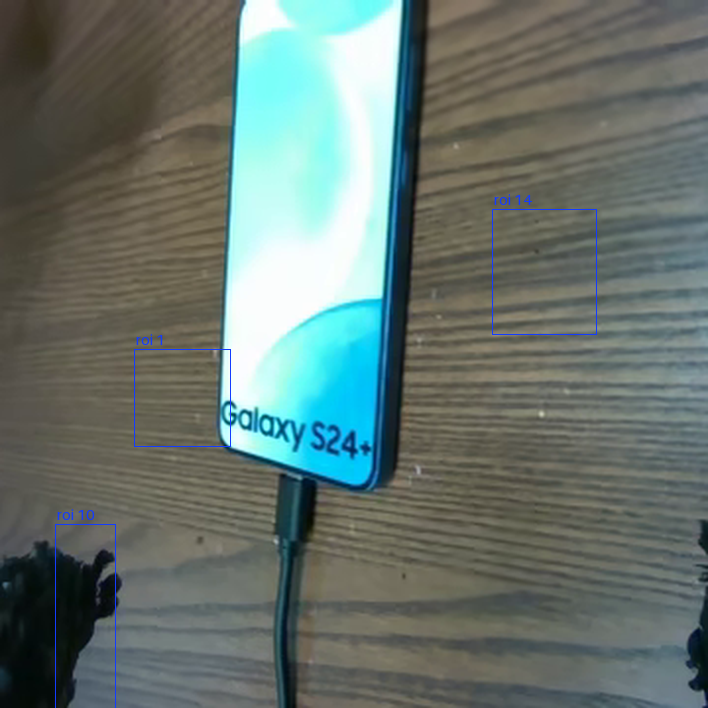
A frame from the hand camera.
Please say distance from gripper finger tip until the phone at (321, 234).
12.8 centimetres

